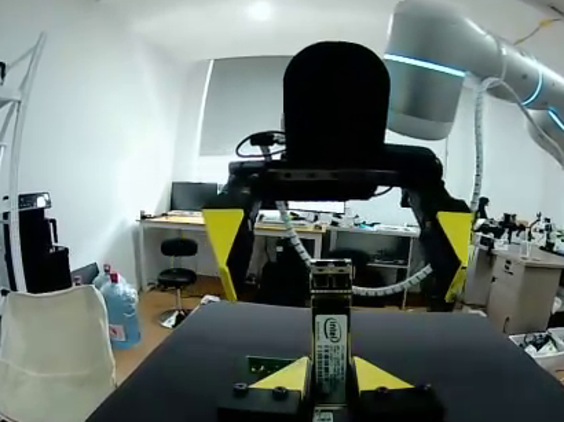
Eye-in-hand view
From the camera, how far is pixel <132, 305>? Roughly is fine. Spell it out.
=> One hundred sixty-seven centimetres.
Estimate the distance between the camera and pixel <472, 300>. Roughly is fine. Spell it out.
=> Two hundred eleven centimetres.
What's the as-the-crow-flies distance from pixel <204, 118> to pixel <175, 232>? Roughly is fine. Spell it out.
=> One hundred thirty-four centimetres.
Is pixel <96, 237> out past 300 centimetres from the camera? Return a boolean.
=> False
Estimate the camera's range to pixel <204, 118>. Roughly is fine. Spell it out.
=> Three hundred twenty-two centimetres.
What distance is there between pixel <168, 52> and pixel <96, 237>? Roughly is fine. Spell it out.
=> Two hundred seven centimetres.
